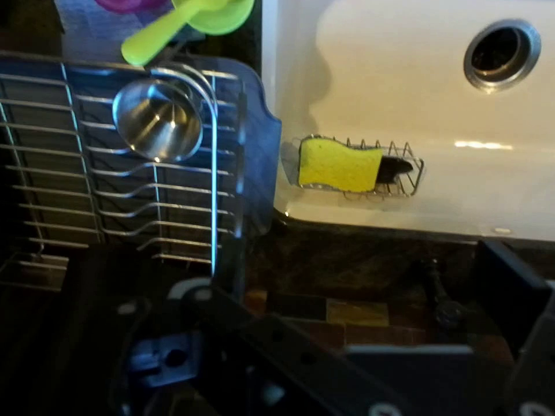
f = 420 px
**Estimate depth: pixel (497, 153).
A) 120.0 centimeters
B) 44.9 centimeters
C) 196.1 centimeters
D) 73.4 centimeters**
D)

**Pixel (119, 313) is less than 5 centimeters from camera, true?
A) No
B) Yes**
A)

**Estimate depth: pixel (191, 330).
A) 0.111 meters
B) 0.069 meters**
A)

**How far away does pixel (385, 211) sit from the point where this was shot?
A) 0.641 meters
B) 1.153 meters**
A)

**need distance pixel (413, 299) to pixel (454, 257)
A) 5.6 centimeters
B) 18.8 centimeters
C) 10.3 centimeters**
C)

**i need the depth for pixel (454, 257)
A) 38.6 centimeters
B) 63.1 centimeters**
B)

